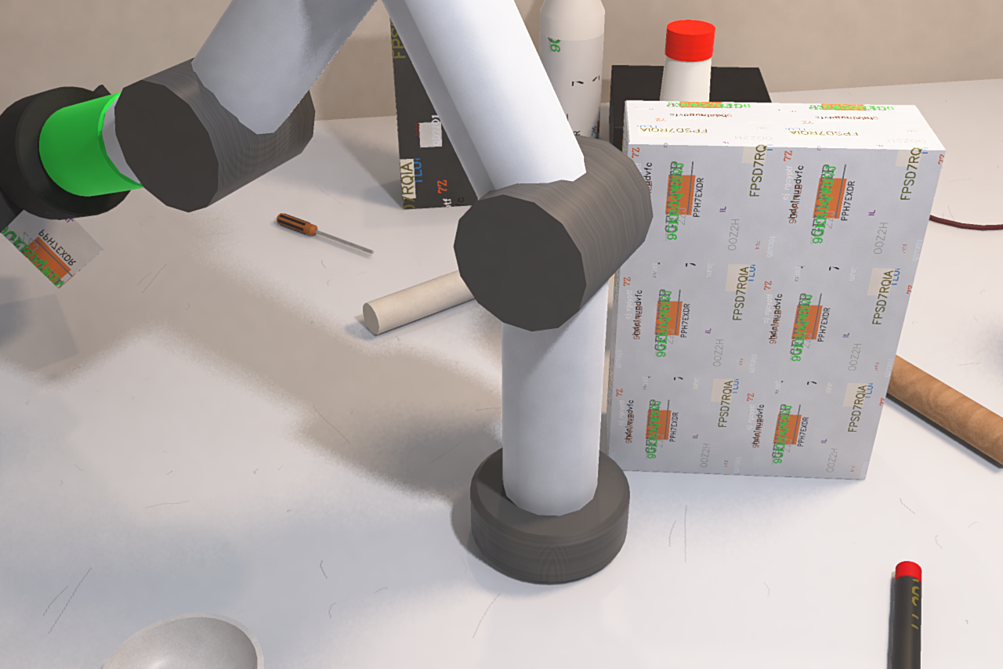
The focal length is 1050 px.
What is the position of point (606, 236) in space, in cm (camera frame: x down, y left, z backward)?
(-4.4, -4.8, -47.8)

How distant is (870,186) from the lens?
1.772ft

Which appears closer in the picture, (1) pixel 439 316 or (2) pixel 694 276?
(2) pixel 694 276

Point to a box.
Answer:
[765, 284]

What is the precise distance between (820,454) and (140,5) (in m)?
0.791

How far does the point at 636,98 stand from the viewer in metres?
1.017

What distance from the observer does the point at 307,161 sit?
1.045 metres

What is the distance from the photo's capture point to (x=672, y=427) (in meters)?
0.636

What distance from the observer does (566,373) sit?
0.522m

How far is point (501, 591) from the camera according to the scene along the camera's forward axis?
577mm

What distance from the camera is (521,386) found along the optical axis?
0.533 meters

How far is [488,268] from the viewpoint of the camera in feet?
1.607

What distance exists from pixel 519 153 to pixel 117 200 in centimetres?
31.7

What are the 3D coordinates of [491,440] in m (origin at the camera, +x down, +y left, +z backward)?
(0.069, 0.006, -0.684)

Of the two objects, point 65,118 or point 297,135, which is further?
point 65,118

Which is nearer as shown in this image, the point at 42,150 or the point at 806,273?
the point at 806,273

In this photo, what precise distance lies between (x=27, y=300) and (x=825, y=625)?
2.095ft

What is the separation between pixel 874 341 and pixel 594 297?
0.616ft
